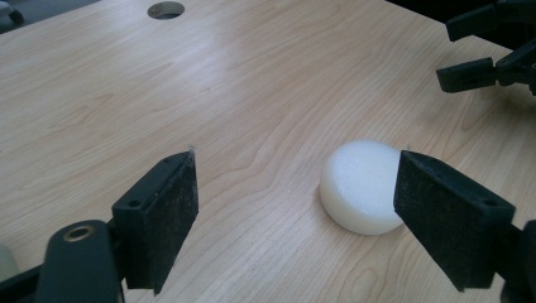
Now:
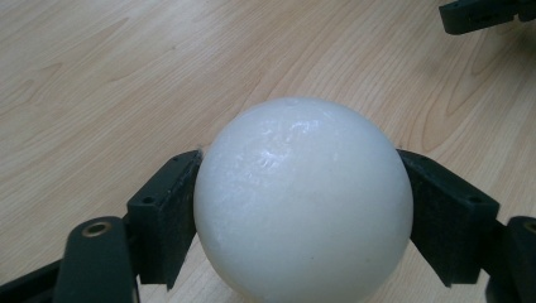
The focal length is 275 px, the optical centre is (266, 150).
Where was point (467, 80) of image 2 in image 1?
[458, 133]
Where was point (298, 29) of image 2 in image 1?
[315, 82]
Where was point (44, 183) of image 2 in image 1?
[87, 192]
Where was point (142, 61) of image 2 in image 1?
[181, 97]
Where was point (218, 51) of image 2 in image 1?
[246, 94]
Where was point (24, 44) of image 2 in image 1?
[84, 77]
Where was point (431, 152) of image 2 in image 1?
hidden
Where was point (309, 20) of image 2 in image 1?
[323, 76]
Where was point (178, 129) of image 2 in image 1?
[209, 155]
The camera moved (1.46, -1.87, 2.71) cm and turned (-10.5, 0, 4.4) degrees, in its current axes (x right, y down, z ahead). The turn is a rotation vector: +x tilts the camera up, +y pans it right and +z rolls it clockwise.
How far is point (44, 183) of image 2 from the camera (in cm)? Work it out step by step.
In image 1: (87, 192)
Lens distortion: small
With the camera's turn undone = (87, 192) rotated by (10.5, 0, -4.4) degrees = (92, 155)
Disparity in x = 92 - 44 = 48 px
Pixels from centre = 92 - 266 = -174 px
Depth = (focal length * move right - pixels from centre * move ahead) / disparity = (275 * 1.46 - (-174) * 2.71) / 48 = (401.5 - (-471.54)) / 48 = 873.04 / 48 = 18.2 cm
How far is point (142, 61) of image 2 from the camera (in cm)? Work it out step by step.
In image 1: (181, 97)
Lens distortion: small
With the camera's turn undone = (181, 97) rotated by (10.5, 0, -4.4) degrees = (171, 49)
Disparity in x = 171 - 142 = 29 px
Pixels from centre = 171 - 266 = -95 px
Depth = (focal length * move right - pixels from centre * move ahead) / disparity = (275 * 1.46 - (-95) * 2.71) / 29 = (401.5 - (-257.45)) / 29 = 658.95 / 29 = 22.7 cm
